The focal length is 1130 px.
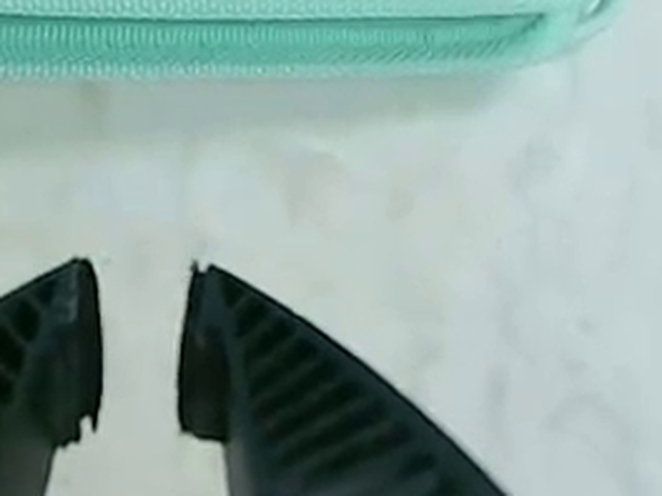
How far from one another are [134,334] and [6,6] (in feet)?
0.207

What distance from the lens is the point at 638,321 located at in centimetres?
24.2

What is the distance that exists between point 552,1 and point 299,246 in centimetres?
7.1

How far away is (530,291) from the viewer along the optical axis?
0.236 m

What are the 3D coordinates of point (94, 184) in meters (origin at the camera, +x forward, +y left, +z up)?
(0.213, 0.045, 0.012)

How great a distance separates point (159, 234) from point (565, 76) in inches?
4.22

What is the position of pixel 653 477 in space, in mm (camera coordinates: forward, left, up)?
(227, -59, -42)

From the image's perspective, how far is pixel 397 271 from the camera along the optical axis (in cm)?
22.8

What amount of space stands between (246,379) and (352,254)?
4.48 inches

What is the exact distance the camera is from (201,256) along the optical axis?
0.215 meters

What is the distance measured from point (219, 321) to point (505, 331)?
0.382ft

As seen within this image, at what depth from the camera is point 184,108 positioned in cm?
22.8

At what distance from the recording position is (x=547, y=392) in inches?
8.95

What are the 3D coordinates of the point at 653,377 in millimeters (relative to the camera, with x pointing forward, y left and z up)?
(237, -62, -24)

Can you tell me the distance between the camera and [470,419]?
0.219 meters

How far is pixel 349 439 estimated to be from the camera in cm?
10.6

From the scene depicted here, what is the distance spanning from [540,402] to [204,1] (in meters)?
0.099

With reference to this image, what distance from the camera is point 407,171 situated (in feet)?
0.787
